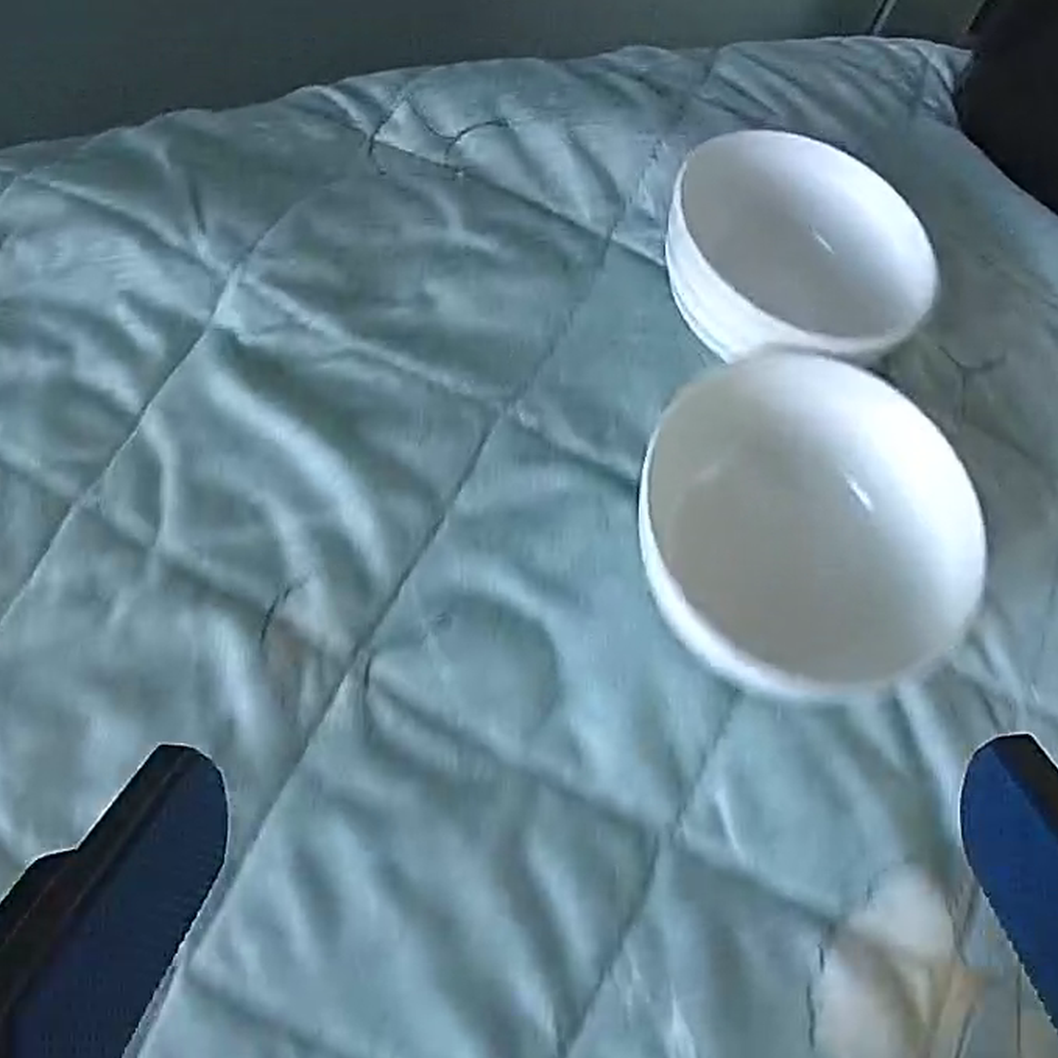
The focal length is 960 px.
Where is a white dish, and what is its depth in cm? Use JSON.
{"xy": [806, 510], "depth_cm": 31.6}
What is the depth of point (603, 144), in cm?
36.6
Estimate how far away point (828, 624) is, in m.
0.298
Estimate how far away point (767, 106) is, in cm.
40.5
